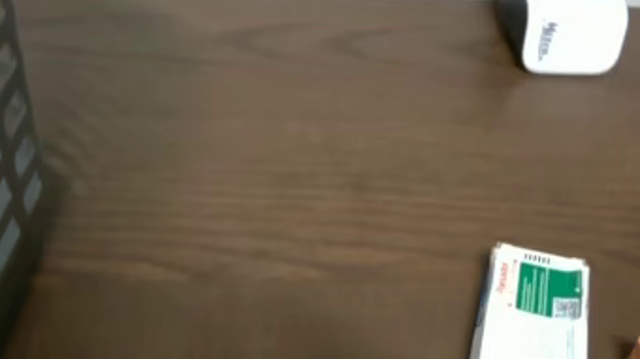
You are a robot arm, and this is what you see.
Depth reading at the point at (386, 211)?
(A) 72.1 cm
(B) 37.9 cm
(C) 137.3 cm
-> (B)
the depth at the point at (170, 241)?
(A) 17.8 cm
(B) 36.0 cm
(C) 8.8 cm
-> (B)
From the camera's point of view, is the point at (183, 264) or the point at (125, 143) farther away?
(A) the point at (125, 143)
(B) the point at (183, 264)
-> (A)
need distance the point at (571, 192) to the point at (125, 143)
(A) 29.9 cm
(B) 62.3 cm
-> (A)
What depth would a depth sensor at the camera report for the point at (145, 168)?
(A) 20.8 cm
(B) 40.7 cm
(C) 155.5 cm
(D) 79.6 cm
-> (B)
How far is the point at (571, 192) from where the picture was taken?
(A) 148.9 cm
(B) 61.3 cm
(C) 95.6 cm
(D) 39.4 cm
-> (D)
Depth to the point at (48, 245), please.
(A) 35.9 cm
(B) 24.9 cm
-> (A)
